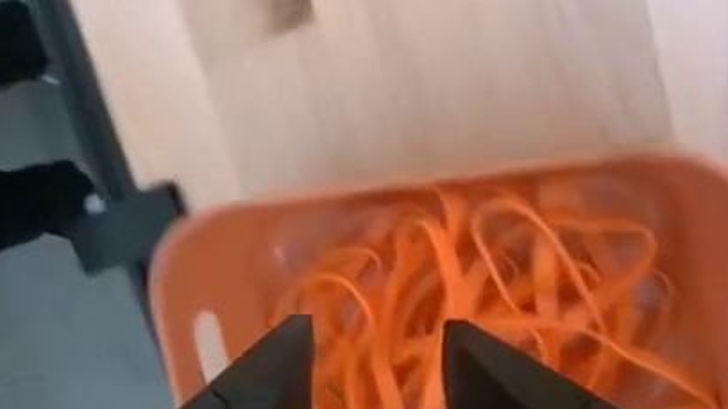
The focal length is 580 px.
### Along the viewing direction, how far away is the surface at column 482, row 88 (cm)?
18.8 cm

### What distance is the surface at column 253, row 299 from the camera at (cm)?
20.3 cm

### Quick one: the surface at column 653, row 299 nearer the lens than the surface at column 115, row 61? Reply YES or NO.
YES

### How do the surface at column 691, row 179 and the surface at column 315, row 363 compare, which is closer to the camera?
the surface at column 691, row 179

### Let me know the depth of the surface at column 521, row 97. (in cm)
18.5 cm

